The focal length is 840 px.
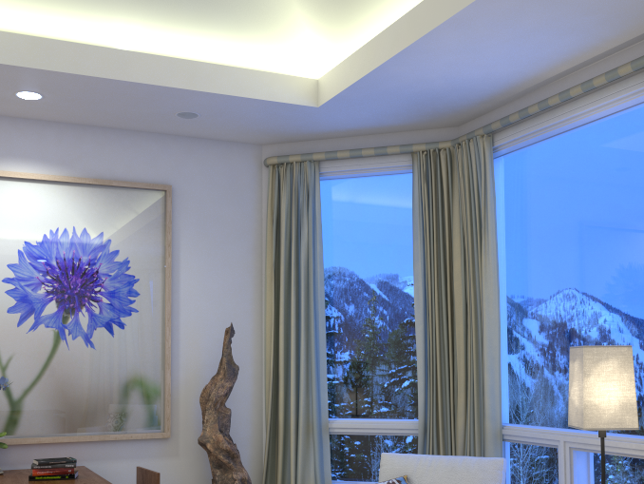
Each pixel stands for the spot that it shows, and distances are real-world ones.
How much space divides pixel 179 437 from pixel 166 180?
1.50 meters

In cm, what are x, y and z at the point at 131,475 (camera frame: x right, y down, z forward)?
(-107, 131, 465)

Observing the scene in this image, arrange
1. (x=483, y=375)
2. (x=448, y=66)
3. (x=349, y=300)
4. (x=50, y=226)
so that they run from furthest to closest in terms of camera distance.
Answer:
(x=349, y=300)
(x=50, y=226)
(x=483, y=375)
(x=448, y=66)

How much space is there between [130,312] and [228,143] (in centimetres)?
119

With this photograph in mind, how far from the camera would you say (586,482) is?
376 cm

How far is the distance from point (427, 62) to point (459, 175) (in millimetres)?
993

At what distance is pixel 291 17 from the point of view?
14.3ft

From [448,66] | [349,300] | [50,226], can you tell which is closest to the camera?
[448,66]

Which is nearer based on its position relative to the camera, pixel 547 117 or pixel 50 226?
pixel 547 117

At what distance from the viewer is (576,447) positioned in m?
3.83

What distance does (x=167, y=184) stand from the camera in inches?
196

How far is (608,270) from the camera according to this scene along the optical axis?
12.5ft

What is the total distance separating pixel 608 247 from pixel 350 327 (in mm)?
1705

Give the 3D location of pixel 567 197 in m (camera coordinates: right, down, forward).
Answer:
(1.20, -0.22, 4.11)

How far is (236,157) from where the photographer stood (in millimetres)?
5191

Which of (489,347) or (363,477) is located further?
(363,477)

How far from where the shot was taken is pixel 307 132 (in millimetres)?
4998

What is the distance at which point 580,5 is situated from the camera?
3282 mm

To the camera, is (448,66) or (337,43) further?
(337,43)

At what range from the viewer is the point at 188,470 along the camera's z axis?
4793mm

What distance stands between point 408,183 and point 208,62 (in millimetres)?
1367

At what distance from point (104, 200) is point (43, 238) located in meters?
0.40

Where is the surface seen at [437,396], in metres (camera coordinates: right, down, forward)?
(0.65, 0.87, 4.69)
